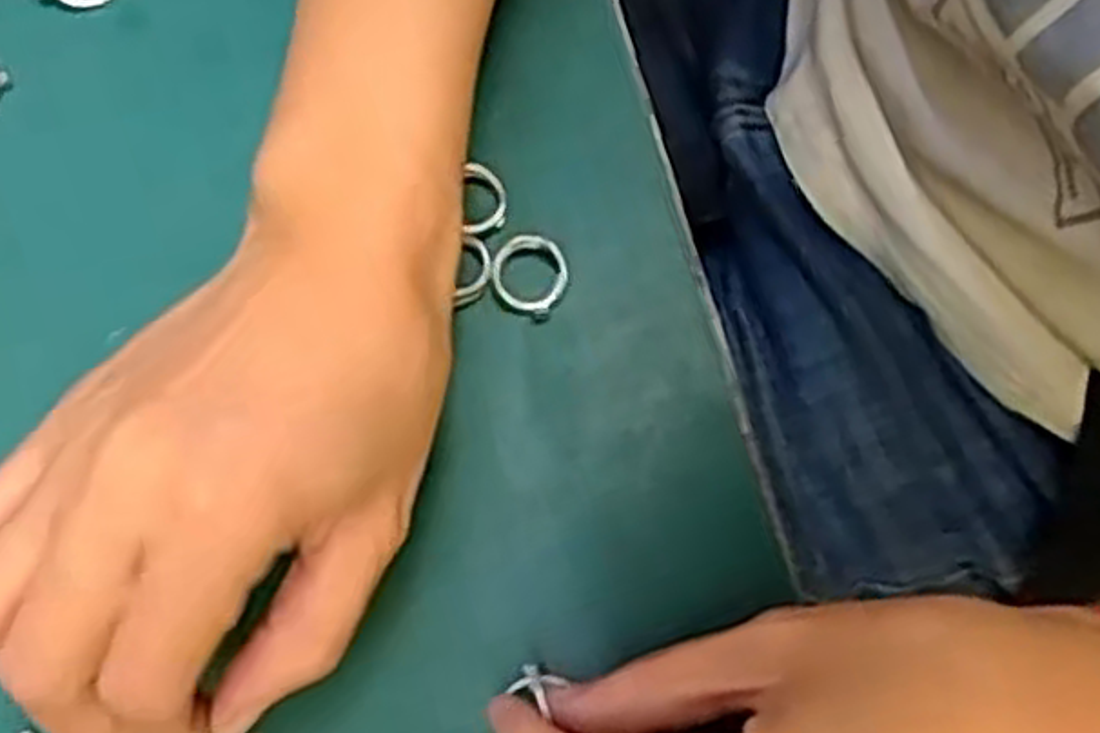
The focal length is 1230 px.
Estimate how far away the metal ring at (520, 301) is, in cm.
32.6
